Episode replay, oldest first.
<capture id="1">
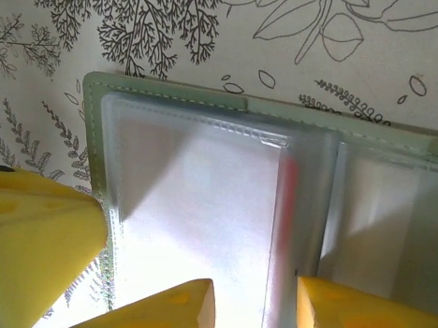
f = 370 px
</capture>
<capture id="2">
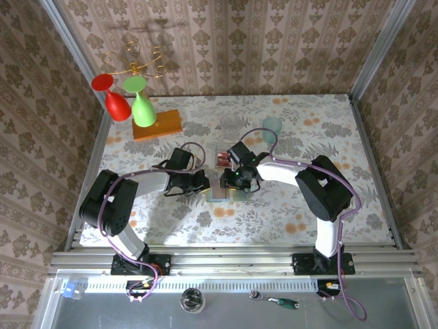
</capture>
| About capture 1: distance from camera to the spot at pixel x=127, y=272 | 13.7 centimetres |
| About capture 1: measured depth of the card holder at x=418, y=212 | 7.4 centimetres |
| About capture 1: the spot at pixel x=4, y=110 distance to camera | 16.7 centimetres |
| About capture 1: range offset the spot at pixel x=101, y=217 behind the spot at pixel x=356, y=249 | 3.6 centimetres |
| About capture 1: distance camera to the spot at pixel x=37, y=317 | 10.2 centimetres |
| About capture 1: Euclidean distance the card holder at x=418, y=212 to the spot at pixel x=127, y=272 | 10.2 centimetres |
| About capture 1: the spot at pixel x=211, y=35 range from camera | 9.5 centimetres |
